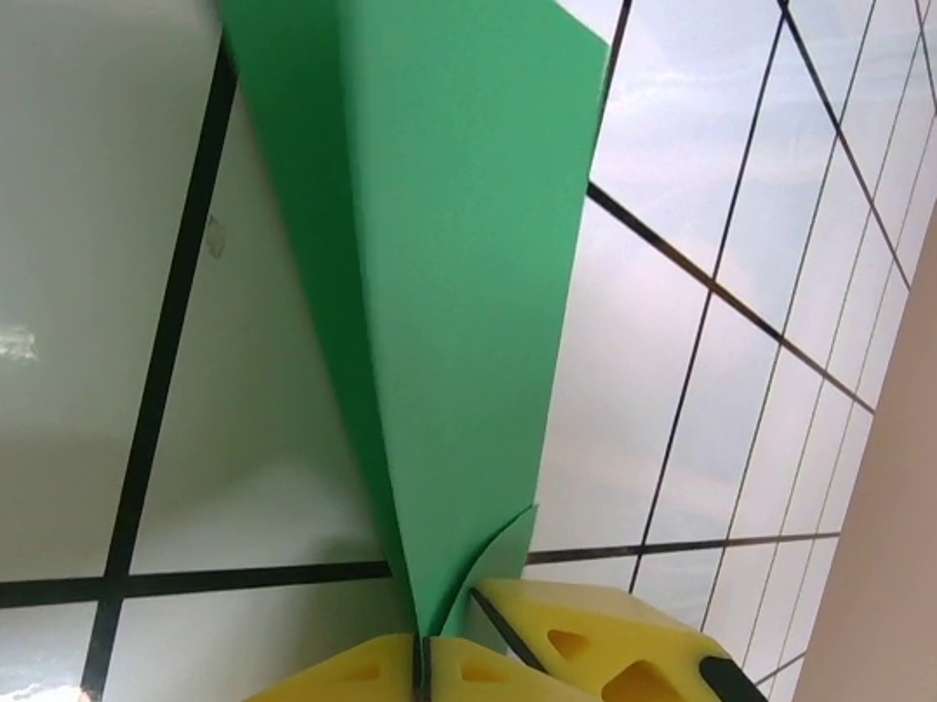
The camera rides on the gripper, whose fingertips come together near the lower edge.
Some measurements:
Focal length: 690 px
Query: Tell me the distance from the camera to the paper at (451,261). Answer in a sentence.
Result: I'd estimate 13.0 cm.
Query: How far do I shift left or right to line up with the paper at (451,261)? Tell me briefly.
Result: Roughly 0.6 cm to the right for the paper at (451,261).
